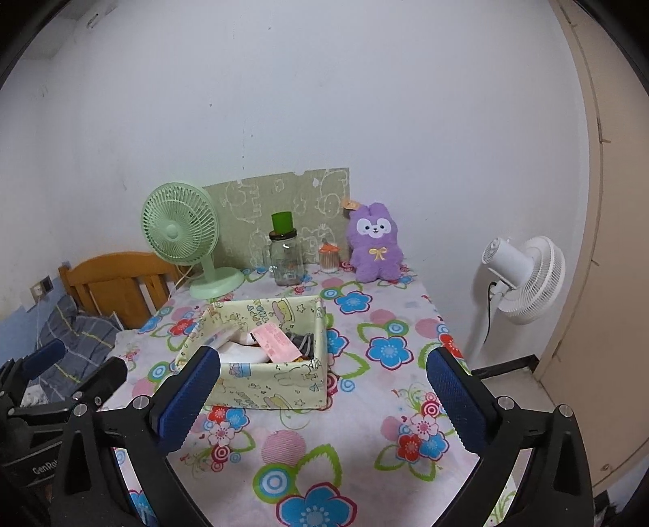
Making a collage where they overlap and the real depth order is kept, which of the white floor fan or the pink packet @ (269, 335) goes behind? The white floor fan
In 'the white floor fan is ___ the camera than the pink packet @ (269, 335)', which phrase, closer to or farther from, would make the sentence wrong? Closer to
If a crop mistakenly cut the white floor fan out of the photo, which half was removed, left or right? Right
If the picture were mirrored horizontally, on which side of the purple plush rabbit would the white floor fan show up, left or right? Left
